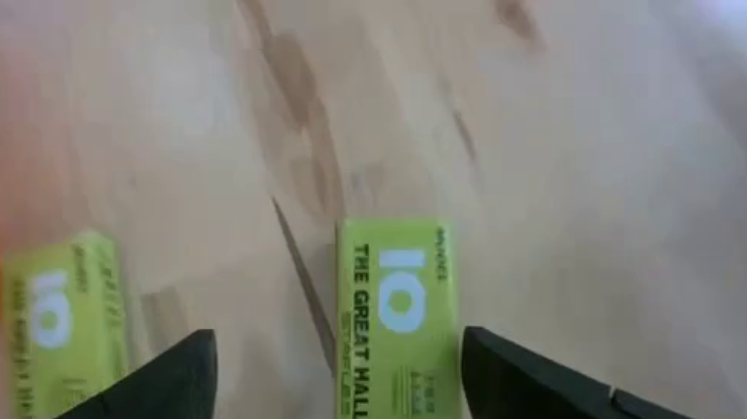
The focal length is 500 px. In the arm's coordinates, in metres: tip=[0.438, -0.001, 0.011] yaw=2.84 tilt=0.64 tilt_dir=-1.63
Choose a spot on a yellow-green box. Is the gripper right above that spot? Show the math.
Yellow-green box: pixel (395, 329)
Going straight down, the gripper lands at: (354, 360)
Error right in the image ≈ 0.010 m
Error up in the image ≈ 0.006 m
Image right, in the arm's axes = (cos(yaw), sin(yaw)) = (cos(2.84), sin(2.84)) = (-0.955, 0.297)
Image up, in the arm's axes = (-sin(yaw), cos(yaw)) = (-0.297, -0.955)
Move = error right · image right + error up · image up = 0.010 · (-0.955, 0.297) + 0.006 · (-0.297, -0.955) = (-0.011, -0.003) m
New position = tip + move = (0.438, -0.001) + (-0.011, -0.003) = (0.427, -0.004) m
Distance to move = √((-0.011)² + (-0.003)²) = 0.011 m
Lined up (within 0.02 m)? 0.011 < 0.02, so yes
